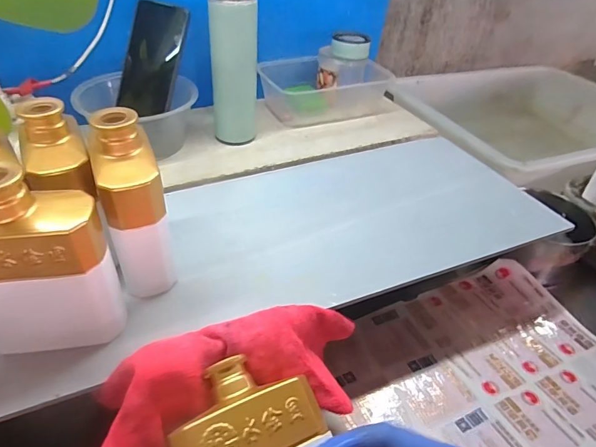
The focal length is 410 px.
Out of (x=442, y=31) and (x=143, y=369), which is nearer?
(x=143, y=369)

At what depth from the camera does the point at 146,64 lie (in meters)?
0.549

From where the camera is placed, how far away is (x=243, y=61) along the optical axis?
55.1 centimetres

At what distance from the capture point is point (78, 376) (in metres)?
0.333

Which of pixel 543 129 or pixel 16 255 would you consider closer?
pixel 16 255

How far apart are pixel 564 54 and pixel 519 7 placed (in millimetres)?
248

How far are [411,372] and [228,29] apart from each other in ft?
1.579

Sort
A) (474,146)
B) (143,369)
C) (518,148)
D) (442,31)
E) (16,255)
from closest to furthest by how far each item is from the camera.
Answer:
(16,255)
(143,369)
(474,146)
(442,31)
(518,148)

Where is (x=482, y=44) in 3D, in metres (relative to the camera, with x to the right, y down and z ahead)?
(0.410, -0.400, 0.953)

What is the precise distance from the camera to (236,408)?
11.51 inches

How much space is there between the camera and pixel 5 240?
0.262 meters

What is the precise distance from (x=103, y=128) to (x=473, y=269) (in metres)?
0.551

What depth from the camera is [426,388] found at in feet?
1.571

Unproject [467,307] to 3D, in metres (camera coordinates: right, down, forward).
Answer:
(0.229, 0.115, 0.578)

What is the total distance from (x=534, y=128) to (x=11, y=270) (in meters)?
1.118

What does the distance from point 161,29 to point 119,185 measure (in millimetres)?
322

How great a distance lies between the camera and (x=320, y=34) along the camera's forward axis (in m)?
0.737

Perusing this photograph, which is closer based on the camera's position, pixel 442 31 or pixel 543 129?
pixel 442 31

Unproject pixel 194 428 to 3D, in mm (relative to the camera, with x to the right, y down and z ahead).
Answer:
(-72, 142, 280)

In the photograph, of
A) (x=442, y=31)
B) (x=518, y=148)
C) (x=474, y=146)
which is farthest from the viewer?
(x=518, y=148)

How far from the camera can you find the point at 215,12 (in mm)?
518

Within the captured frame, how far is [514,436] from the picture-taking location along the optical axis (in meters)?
0.444

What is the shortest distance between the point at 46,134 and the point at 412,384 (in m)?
0.459
